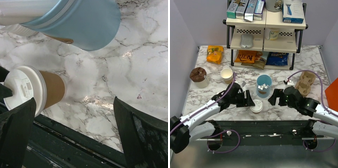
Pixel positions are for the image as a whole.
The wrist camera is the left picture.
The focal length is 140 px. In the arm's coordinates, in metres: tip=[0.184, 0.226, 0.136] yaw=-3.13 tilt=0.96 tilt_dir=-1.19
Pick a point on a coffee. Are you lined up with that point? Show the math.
Coffee: at (52, 89)
Where the gripper would land if it went straight down: (106, 94)
Gap right in the picture ≈ -0.075 m
Gap up in the picture ≈ 0.012 m
Picture right, in the arm's axes = (cos(yaw), sin(yaw)) = (cos(-3.13), sin(-3.13)) = (-1.000, -0.012)
Picture up, in the arm's axes = (-sin(yaw), cos(yaw)) = (0.012, -1.000)
Move = gap right × picture right + gap up × picture up = -0.075 × (-1.000, -0.012) + 0.012 × (0.012, -1.000) = (0.075, -0.011) m
New position = tip + move = (0.184, 0.226) + (0.075, -0.011) = (0.259, 0.215) m
Distance to move = √(0.075² + (-0.011)²) = 0.076 m
Lined up (within 0.02 m)? 0.076 ≥ 0.02, so no
